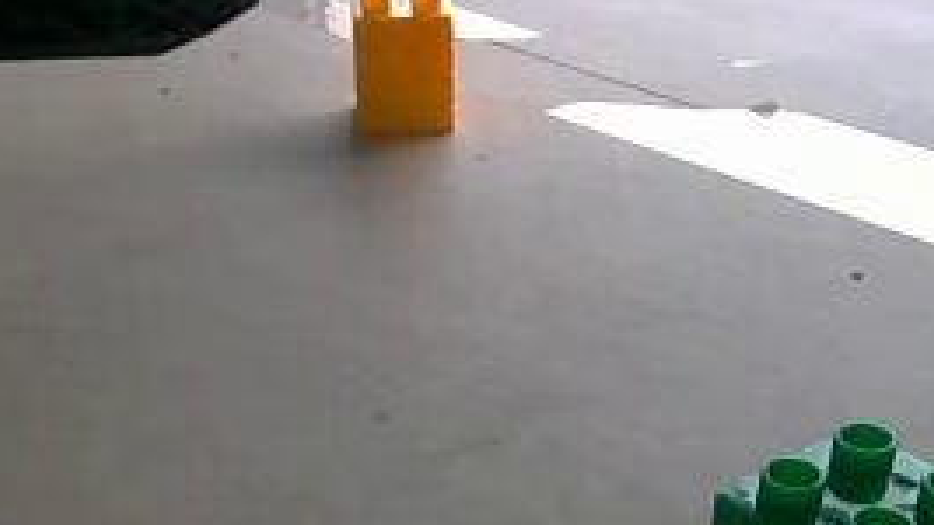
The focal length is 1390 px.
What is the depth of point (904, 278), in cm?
32.7
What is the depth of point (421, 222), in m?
0.37
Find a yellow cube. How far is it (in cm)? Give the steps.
Pixel: (404, 47)
Endpoints: (404, 8), (404, 134)
Apparent span = 134 - 8 = 126 px
Physical span: about 3.8 cm
Distance from the camera = focal length * physical span / apparent span = 1390 * 3.8 / 126 = 41.9 cm
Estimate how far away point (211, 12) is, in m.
0.38
